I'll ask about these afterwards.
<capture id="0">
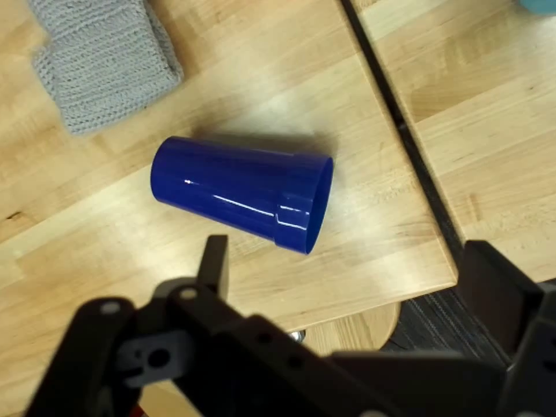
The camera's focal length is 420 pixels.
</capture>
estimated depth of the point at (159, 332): 4.2 inches
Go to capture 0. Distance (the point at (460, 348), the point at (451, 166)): 50.5 inches
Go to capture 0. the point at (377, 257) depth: 16.4 inches
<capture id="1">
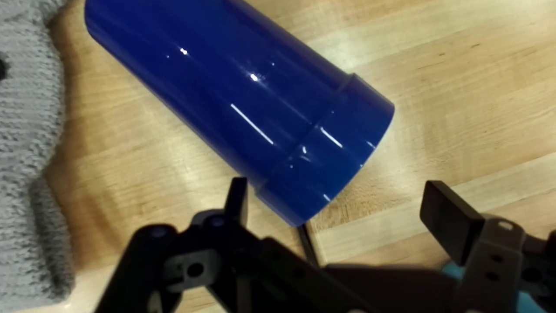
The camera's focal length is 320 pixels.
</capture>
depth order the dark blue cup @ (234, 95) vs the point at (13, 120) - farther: the point at (13, 120)
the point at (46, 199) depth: 8.3 inches
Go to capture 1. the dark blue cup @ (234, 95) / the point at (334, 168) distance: 2.3 inches
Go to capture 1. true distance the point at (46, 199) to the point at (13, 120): 2.1 inches
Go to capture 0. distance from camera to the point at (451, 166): 14.8 inches
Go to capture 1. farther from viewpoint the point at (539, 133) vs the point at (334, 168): the point at (539, 133)
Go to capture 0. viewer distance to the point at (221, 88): 15.8 inches
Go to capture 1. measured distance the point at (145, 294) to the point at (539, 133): 11.0 inches
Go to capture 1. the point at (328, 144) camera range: 5.7 inches
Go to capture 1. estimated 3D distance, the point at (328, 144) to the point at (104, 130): 6.4 inches
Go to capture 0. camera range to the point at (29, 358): 23.2 inches
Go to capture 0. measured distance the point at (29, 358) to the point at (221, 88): 18.8 inches
